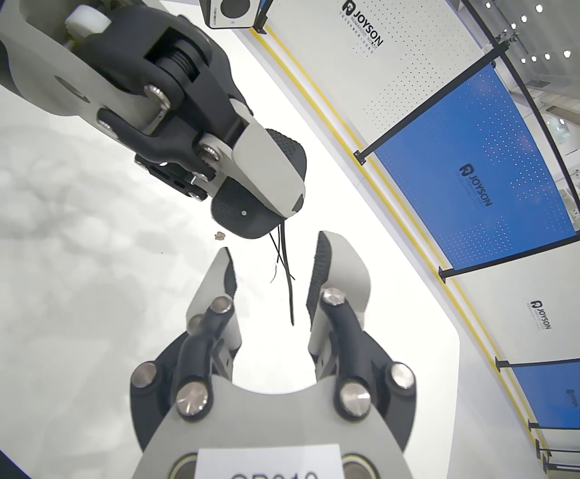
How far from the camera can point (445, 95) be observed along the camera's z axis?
4.339 feet

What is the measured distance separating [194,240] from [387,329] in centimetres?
35.8

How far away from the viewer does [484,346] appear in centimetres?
247.1

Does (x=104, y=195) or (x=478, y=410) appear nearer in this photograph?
(x=104, y=195)

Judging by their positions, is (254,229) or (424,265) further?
(424,265)

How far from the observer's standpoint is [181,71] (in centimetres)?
6.2

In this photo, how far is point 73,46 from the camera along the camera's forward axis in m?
0.060

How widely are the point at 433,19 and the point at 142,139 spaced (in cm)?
187.9

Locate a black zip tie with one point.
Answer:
(291, 298)

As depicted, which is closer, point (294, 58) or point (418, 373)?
point (418, 373)

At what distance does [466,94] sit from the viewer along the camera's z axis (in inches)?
50.23

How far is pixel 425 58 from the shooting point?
4.146ft

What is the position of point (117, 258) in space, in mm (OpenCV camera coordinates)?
(-153, 20, 202)

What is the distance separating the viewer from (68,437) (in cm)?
14.0

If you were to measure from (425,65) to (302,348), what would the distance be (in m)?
1.806

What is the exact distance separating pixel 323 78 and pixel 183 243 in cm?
182.3

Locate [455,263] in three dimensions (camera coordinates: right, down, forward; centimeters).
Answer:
(161.5, 25.1, 199.2)

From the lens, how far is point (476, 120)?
1.325 metres
